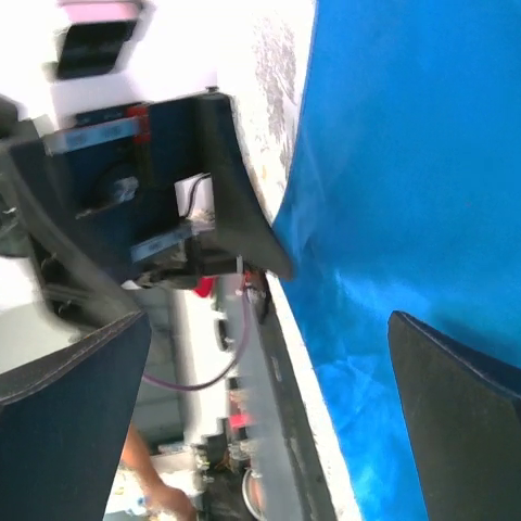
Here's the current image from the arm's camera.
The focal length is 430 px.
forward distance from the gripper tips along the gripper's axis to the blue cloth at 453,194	2.5 cm.
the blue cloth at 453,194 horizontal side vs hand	Right.
